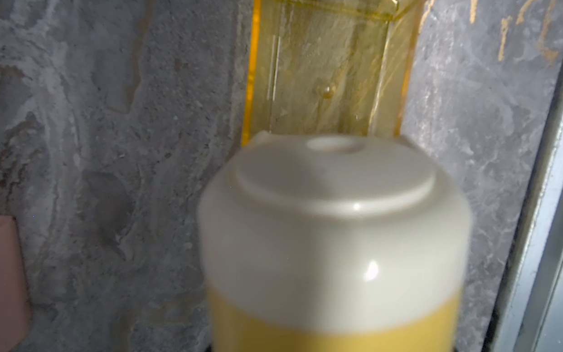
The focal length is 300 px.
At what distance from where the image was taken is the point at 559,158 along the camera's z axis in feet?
0.345

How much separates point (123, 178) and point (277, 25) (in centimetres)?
8.3

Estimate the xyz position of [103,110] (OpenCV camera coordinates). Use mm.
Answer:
(-66, -24, 126)

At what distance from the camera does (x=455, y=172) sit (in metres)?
0.113

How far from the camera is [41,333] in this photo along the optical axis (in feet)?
0.535

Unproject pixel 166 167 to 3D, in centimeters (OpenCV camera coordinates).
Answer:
(-4.4, -0.4, 13.0)

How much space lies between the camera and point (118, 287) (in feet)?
0.492

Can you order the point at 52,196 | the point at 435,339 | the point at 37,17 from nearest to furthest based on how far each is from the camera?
the point at 435,339 < the point at 37,17 < the point at 52,196

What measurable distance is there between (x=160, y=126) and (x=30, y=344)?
0.388 feet

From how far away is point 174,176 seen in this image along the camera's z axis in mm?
131

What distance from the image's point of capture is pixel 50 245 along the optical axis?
0.484ft

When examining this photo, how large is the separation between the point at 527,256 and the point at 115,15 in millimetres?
186

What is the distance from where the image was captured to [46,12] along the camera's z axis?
0.118 metres

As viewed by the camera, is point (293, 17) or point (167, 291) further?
point (167, 291)

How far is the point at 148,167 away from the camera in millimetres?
131

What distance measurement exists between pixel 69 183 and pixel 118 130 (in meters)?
0.030

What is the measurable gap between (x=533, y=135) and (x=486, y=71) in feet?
0.105

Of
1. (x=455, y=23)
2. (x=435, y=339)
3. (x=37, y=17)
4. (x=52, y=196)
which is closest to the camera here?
(x=435, y=339)

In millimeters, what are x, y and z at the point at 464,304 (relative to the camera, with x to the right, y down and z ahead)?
(84, 55, 131)

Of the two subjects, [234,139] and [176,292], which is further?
[176,292]

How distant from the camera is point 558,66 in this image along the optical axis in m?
0.096

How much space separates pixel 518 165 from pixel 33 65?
188 millimetres

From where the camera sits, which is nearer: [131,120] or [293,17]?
[293,17]
